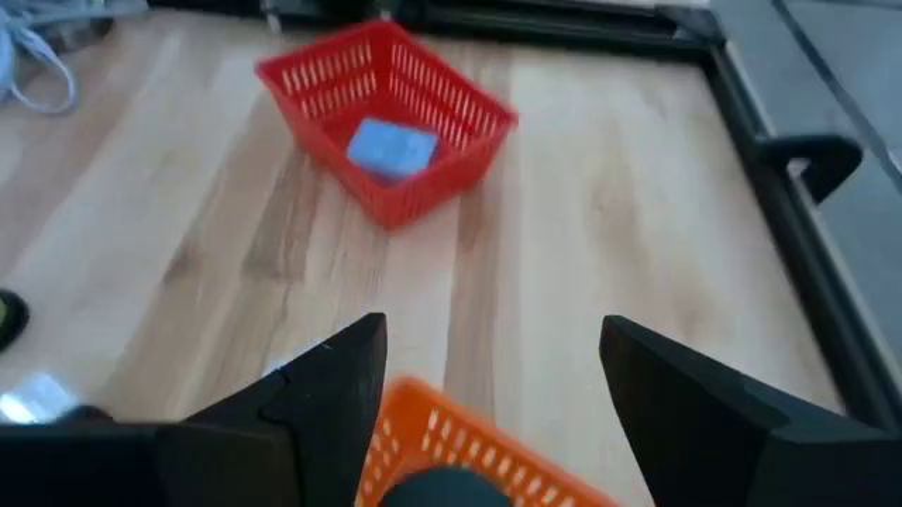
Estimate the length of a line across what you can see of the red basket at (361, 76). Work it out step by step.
Physical span: about 15.3 cm
Opposite edges: (320, 41), (467, 188)
Span in the image = sqrt((467 - 320)^2 + (188 - 41)^2) = 208 px
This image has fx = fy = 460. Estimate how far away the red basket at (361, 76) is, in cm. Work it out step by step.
Depth = focal length * physical span / span in the image = 460 * 15.3 / 208 = 33.8 cm
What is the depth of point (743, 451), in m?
0.061
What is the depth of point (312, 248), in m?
0.296
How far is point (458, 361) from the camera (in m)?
0.259
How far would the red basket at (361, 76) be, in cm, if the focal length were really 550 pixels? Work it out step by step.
Depth = focal length * physical span / span in the image = 550 * 15.3 / 208 = 40.5 cm
